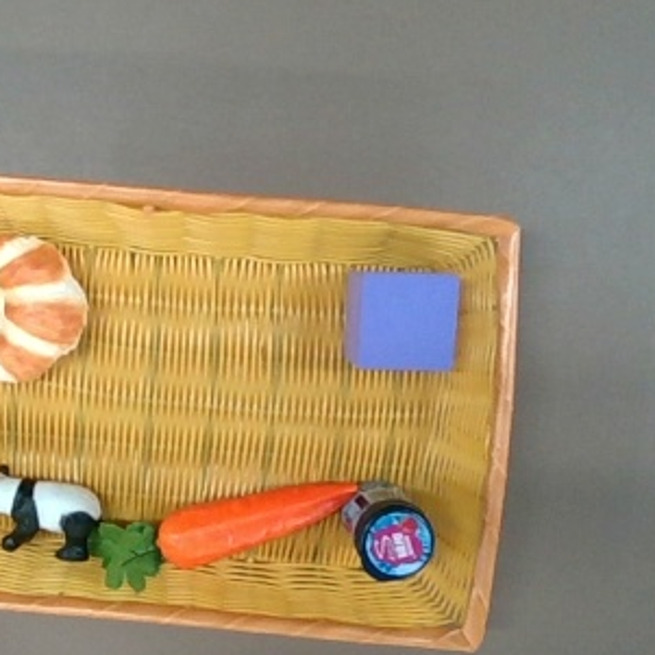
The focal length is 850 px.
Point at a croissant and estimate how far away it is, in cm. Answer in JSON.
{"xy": [44, 305], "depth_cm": 54.5}
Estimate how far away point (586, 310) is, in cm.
59.0
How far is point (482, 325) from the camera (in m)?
0.544
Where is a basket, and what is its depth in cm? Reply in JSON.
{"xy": [207, 386], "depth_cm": 59.8}
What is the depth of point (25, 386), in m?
0.599
